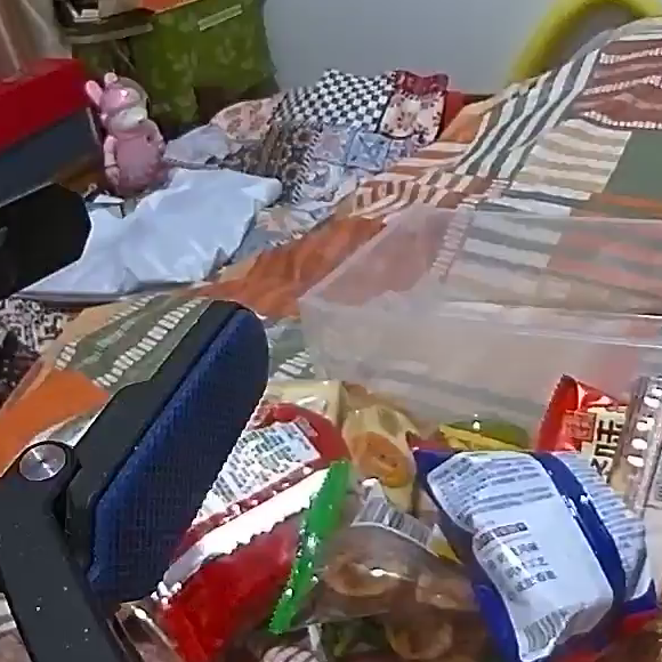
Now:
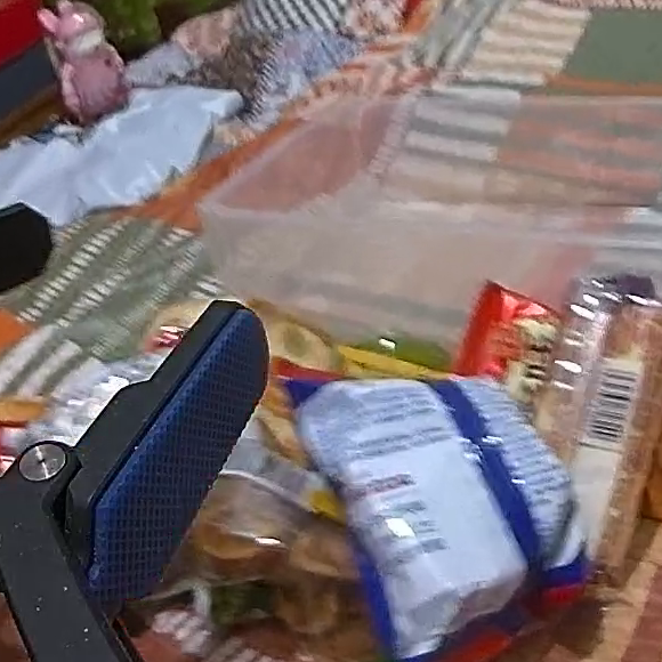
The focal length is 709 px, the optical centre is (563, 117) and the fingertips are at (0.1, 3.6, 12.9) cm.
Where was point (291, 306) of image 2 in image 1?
[377, 390]
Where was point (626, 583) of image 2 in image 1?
out of view
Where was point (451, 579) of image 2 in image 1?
[560, 602]
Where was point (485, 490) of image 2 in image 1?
[583, 535]
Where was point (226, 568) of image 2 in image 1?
[352, 605]
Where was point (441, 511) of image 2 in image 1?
[551, 550]
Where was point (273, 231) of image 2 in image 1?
[346, 322]
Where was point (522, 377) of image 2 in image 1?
[593, 454]
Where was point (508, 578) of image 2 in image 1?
[601, 602]
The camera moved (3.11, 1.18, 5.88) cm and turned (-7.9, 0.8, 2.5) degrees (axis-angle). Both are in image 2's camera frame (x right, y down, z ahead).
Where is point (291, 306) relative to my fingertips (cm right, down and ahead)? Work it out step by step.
Match in image 1: (377, 390)
Lens distortion: too large to triangulate
Estimated depth ≈ 32.3 cm
Right of the camera ≈ -13.4 cm
Down from the camera ≈ 9.4 cm
Offset = (right, down, depth) - fingertips = (-13.4, 9.4, 32.3) - (0.1, 3.6, 12.9) = (-13.5, 5.8, 19.4) cm
Would the fingertips close on that exact spot? no
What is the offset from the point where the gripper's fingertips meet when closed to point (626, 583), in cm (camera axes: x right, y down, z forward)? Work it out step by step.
Match in image 1: out of view, so can't triangulate
Estimated depth ≈ 20.0 cm
Right of the camera ≈ 2.1 cm
Down from the camera ≈ 15.7 cm
Offset = (right, down, depth) - fingertips = (2.1, 15.7, 20.0) - (0.1, 3.6, 12.9) = (2.0, 12.1, 7.1) cm
Would the fingertips close on that exact spot? no
